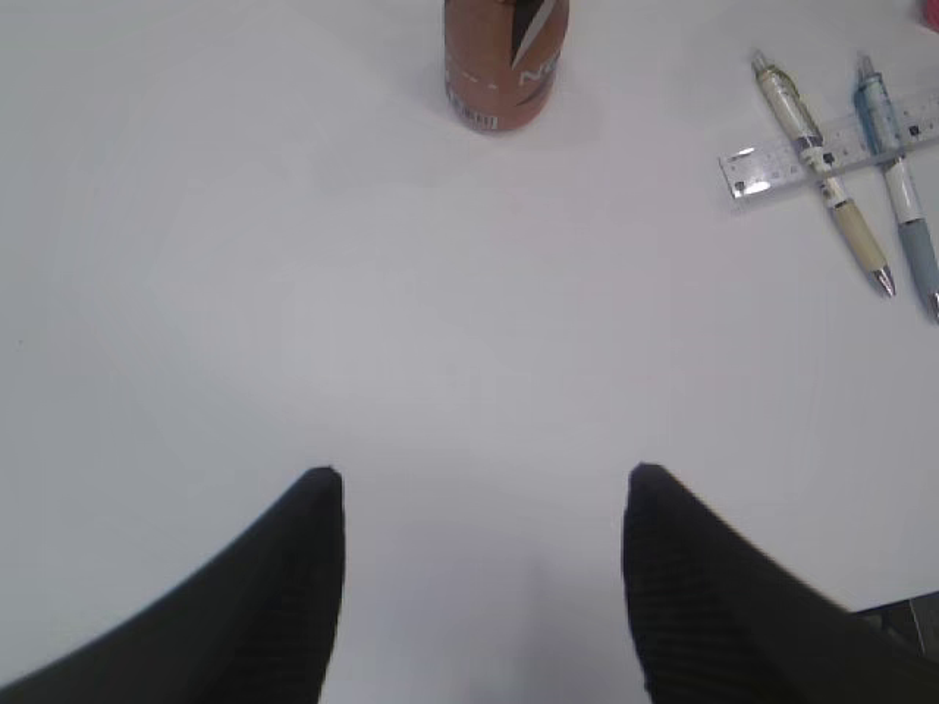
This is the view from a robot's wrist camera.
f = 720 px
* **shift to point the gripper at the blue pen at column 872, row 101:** right 211 mm, up 46 mm
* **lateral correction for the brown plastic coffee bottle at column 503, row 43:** right 10 mm
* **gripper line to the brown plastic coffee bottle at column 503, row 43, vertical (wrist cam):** up 75 mm
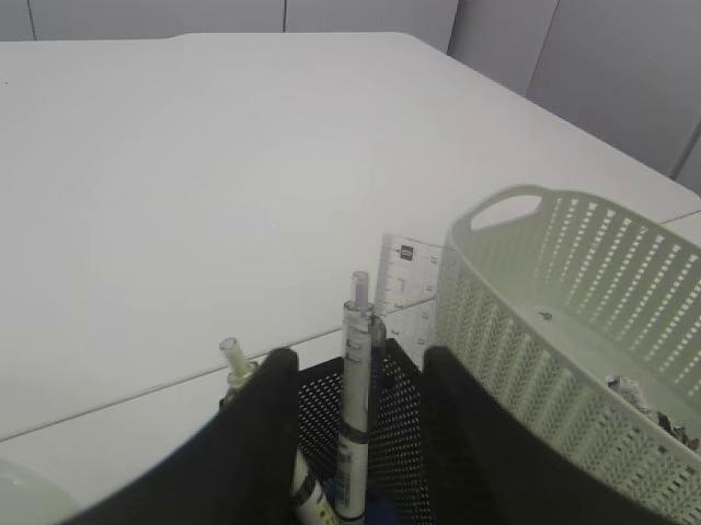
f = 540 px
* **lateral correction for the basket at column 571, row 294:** right 157 mm
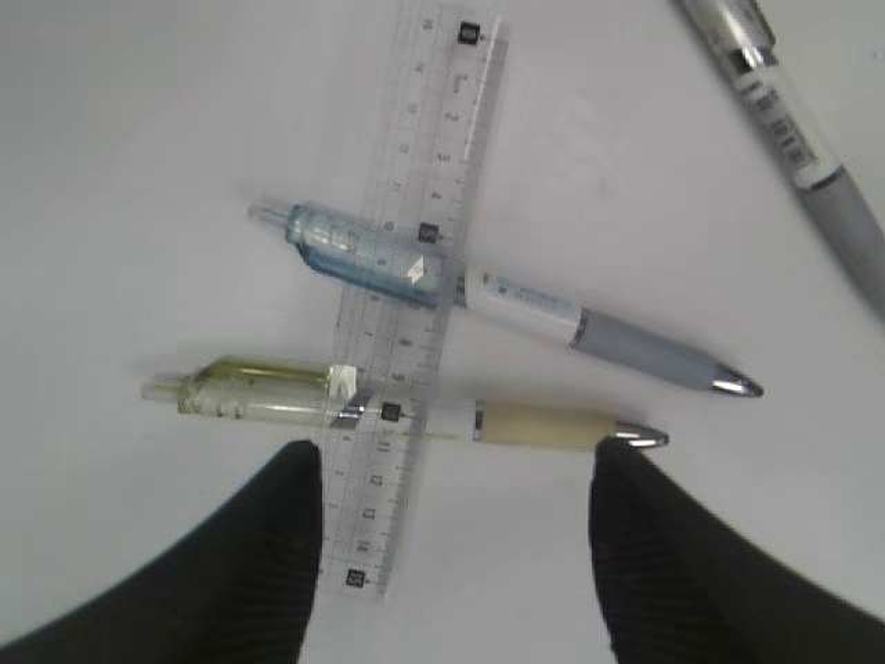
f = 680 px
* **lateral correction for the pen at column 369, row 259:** left 23 mm
